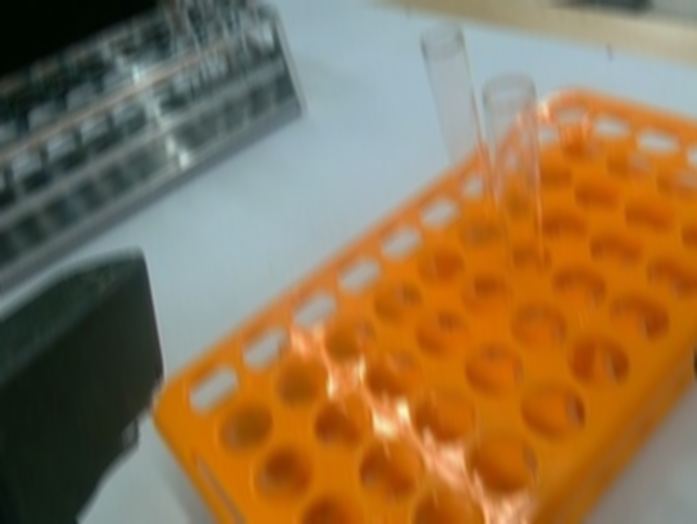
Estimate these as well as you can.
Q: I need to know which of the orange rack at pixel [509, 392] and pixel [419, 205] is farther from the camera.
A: Pixel [419, 205]
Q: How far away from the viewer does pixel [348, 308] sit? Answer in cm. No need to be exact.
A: Around 20 cm
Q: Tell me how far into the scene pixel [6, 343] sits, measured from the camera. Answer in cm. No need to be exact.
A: Around 7 cm
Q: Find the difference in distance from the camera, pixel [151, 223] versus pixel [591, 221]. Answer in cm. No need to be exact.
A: Around 15 cm
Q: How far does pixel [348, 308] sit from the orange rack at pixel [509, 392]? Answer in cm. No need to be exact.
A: Around 7 cm
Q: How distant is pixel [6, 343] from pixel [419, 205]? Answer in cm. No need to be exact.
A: Around 18 cm
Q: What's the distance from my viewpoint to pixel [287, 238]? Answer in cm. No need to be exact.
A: Around 32 cm
